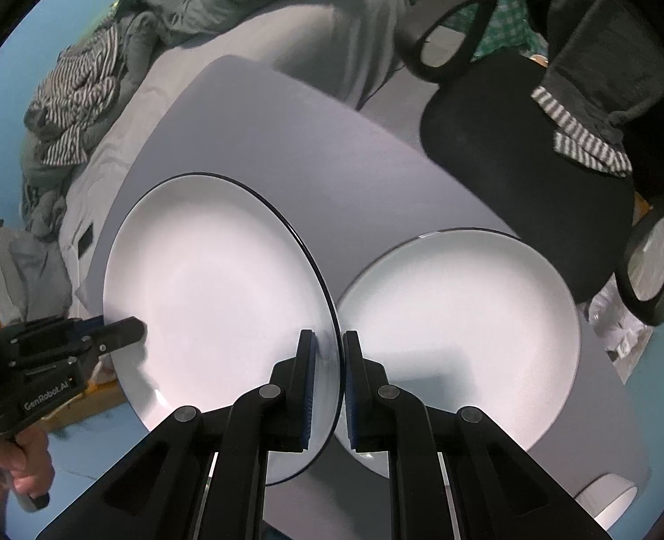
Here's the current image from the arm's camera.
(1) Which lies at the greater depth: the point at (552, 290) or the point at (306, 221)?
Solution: The point at (306, 221).
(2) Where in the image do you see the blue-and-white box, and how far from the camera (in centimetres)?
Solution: No blue-and-white box in view.
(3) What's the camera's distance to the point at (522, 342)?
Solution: 14.5 centimeters.
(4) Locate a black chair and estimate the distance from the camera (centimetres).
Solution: (515, 170), 35.1 centimeters
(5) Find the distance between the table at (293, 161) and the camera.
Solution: 19.9 centimeters.
